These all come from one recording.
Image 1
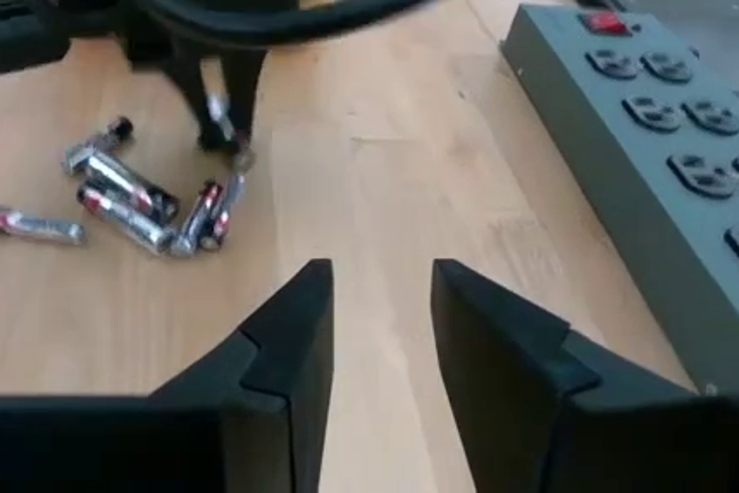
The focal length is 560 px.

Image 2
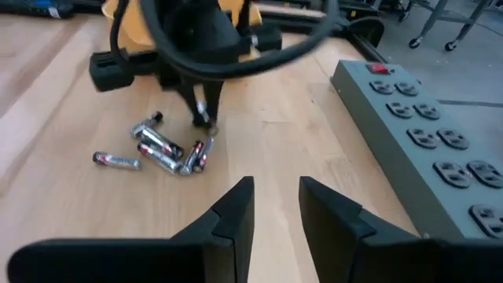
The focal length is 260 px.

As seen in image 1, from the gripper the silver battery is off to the left.
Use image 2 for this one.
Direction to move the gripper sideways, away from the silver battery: right.
